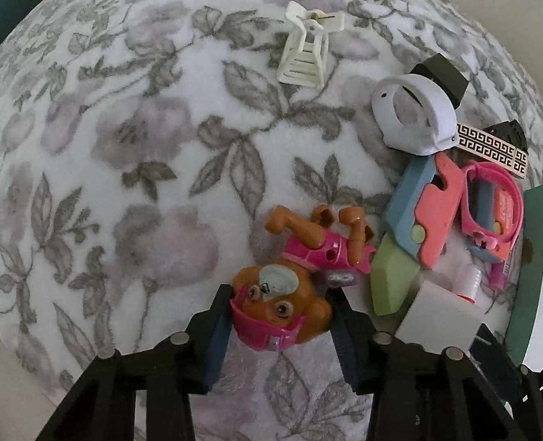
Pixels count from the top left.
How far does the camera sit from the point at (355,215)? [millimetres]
110 millimetres
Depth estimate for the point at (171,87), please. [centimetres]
14 centimetres
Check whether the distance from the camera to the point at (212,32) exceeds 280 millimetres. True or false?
false
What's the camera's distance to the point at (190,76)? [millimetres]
142 millimetres
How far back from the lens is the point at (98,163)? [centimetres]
13 centimetres
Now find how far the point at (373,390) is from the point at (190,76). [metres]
0.19 metres
